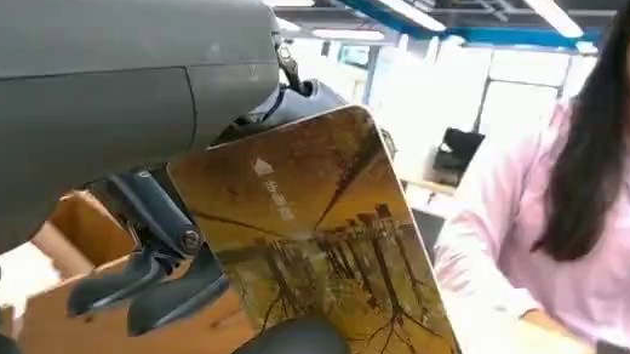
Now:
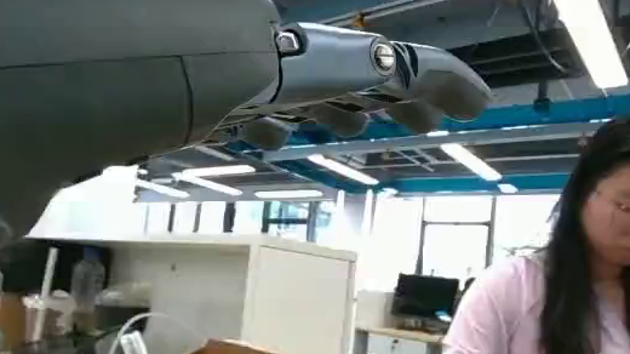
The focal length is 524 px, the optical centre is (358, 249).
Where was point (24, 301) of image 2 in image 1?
hidden
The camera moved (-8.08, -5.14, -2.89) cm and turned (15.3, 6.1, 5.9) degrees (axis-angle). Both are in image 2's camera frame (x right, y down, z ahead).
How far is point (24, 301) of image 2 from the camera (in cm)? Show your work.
Same point in image 1: hidden, so can't triangulate
Estimated depth ≈ 95.8 cm
